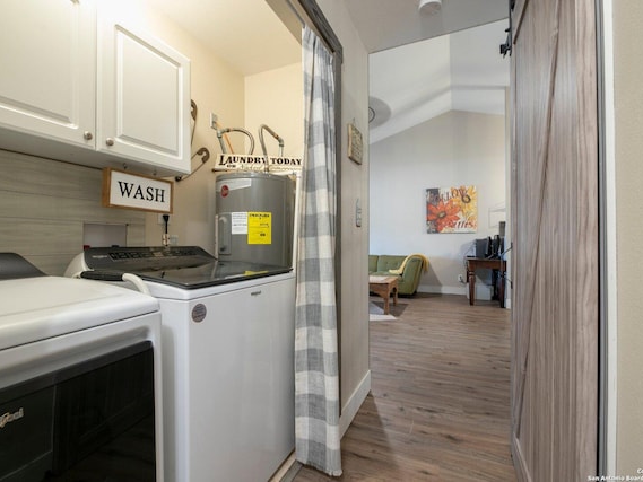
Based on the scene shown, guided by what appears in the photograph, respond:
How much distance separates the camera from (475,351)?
2.81m

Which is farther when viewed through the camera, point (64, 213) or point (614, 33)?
point (64, 213)

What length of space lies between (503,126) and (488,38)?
2.19 meters

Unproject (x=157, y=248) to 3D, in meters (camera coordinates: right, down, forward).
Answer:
(-0.82, 0.04, 1.47)

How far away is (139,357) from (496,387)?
7.81 feet

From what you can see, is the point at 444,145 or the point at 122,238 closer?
the point at 122,238

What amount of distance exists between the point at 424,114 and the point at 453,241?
2487 mm

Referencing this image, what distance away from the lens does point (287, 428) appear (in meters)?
1.38

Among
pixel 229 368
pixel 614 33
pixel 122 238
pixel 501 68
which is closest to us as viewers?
pixel 614 33

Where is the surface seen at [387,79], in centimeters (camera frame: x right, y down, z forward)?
(90, -221, 398)

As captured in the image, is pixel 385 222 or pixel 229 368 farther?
pixel 385 222

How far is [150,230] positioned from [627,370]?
1.92 meters

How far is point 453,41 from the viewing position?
3488 mm

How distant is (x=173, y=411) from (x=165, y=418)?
49mm

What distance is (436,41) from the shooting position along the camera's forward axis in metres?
3.41

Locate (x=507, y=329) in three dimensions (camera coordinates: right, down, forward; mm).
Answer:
(2227, 1051, 3468)

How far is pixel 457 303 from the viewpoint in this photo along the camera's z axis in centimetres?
482

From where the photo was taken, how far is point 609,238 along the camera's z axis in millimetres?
592

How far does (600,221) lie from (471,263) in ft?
14.7

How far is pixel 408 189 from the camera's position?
5.93 m

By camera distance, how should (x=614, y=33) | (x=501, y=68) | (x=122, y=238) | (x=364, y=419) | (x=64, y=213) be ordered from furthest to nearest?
(x=501, y=68) > (x=364, y=419) > (x=122, y=238) > (x=64, y=213) > (x=614, y=33)

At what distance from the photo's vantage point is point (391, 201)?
608cm

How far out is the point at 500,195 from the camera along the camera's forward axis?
5207 millimetres
